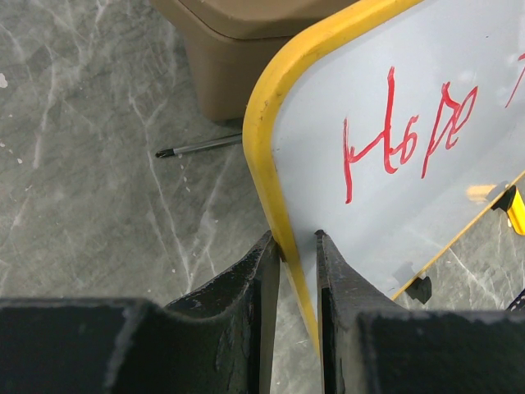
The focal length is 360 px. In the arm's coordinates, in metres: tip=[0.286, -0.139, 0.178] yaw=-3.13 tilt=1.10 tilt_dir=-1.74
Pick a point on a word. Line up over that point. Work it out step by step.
Word: pixel (405, 148)
Going straight down, the gripper lands at: (299, 240)
Error right in the picture ≈ 0.038 m
Error up in the picture ≈ 0.038 m
Picture right, in the arm's axes = (cos(yaw), sin(yaw)) = (cos(-3.13), sin(-3.13)) = (-1.000, -0.012)
Picture up, in the arm's axes = (-sin(yaw), cos(yaw)) = (0.012, -1.000)
Move = error right * picture right + error up * picture up = 0.038 * (-1.000, -0.012) + 0.038 * (0.012, -1.000) = (-0.038, -0.038) m
Target = tip + move = (0.286, -0.139) + (-0.038, -0.038) = (0.248, -0.177) m
Length of the move = sqrt((-0.038)^2 + (-0.038)^2) = 0.054 m
Lined up before moving (within 0.02 m)? 0.054 >= 0.02, so no
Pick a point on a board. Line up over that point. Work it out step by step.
Board: pixel (415, 98)
Going straight down, the gripper lands at: (299, 240)
Error right in the picture ≈ 0.031 m
Error up in the picture ≈ 0.050 m
Picture right, in the arm's axes = (cos(yaw), sin(yaw)) = (cos(-3.13), sin(-3.13)) = (-1.000, -0.012)
Picture up, in the arm's axes = (-sin(yaw), cos(yaw)) = (0.012, -1.000)
Move = error right * picture right + error up * picture up = 0.031 * (-1.000, -0.012) + 0.050 * (0.012, -1.000) = (-0.030, -0.050) m
Target = tip + move = (0.286, -0.139) + (-0.030, -0.050) = (0.256, -0.189) m
Length of the move = sqrt((-0.030)^2 + (-0.050)^2) = 0.058 m
Lined up before moving (within 0.02 m)? 0.058 >= 0.02, so no
